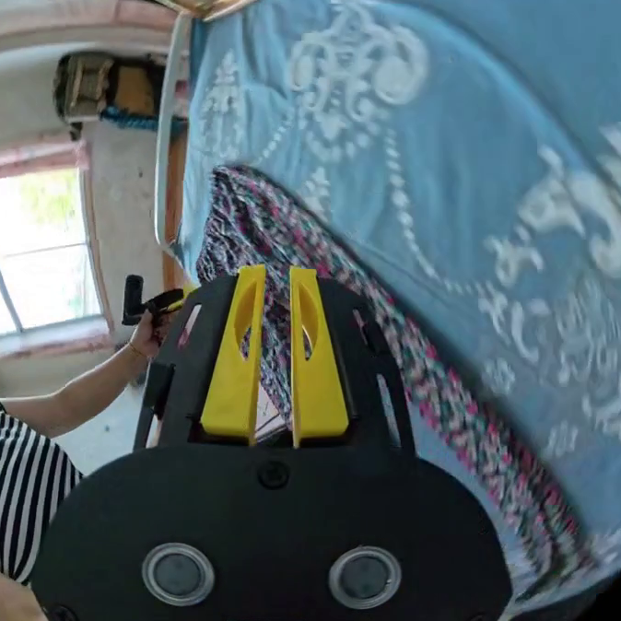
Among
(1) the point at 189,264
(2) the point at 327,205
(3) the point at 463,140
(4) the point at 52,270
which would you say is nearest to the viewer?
(3) the point at 463,140

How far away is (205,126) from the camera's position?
1.486ft

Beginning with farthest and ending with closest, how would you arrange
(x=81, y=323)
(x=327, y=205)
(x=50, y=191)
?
(x=81, y=323)
(x=50, y=191)
(x=327, y=205)

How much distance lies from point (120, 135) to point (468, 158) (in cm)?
253.3

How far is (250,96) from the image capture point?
31.9cm

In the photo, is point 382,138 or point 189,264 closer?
point 382,138

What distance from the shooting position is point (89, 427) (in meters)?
2.24

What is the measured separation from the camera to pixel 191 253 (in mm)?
657

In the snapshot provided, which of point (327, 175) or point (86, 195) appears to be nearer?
point (327, 175)

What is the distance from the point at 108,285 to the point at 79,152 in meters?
1.50

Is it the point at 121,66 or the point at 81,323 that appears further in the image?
the point at 81,323

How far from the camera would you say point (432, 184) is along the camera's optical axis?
0.635 ft

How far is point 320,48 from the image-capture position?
0.20 metres

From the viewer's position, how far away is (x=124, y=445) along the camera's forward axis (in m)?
2.30

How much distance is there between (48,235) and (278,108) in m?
2.94

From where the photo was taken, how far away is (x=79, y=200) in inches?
65.80

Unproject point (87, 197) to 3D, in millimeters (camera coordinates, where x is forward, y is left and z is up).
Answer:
(1594, 1995, 969)

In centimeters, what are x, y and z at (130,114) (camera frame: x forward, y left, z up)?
(108.0, 114.4, 125.3)

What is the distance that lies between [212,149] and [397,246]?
0.45 m

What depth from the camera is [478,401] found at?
0.718 feet

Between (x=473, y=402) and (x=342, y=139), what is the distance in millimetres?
296

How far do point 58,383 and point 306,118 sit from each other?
4.18m

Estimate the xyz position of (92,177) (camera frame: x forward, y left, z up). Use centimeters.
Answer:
(151.7, 188.6, 112.2)
